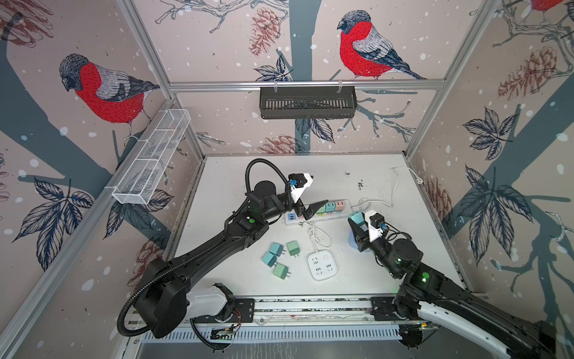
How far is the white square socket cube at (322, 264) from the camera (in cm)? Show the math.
Actual size: about 10.7 cm
Endpoints: (309, 268), (336, 260)
Size in pixels = sqrt((336 - 309)^2 + (268 - 260)^2) = 28 px
Focal length: about 220 px
Depth = focal length * actual size / size in pixels = 220 * 10.7 / 28 = 84.1 cm
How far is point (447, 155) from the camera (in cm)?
93.6
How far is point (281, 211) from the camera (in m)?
0.634
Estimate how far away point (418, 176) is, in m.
1.166
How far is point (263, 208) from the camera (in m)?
0.579
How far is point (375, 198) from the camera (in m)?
1.040
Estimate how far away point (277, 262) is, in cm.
84.9
